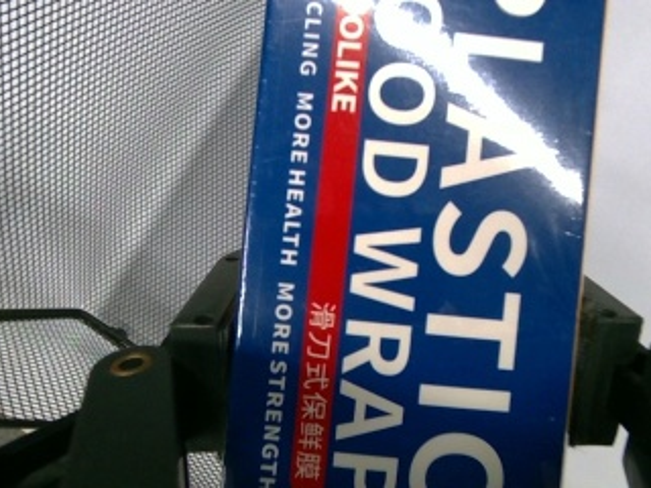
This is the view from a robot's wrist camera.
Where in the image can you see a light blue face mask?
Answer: Not in the image.
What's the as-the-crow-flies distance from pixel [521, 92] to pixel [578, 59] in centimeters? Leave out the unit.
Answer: 1
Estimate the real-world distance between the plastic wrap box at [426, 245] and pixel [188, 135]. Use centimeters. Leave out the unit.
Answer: 28
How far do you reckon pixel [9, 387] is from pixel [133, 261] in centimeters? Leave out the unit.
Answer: 12
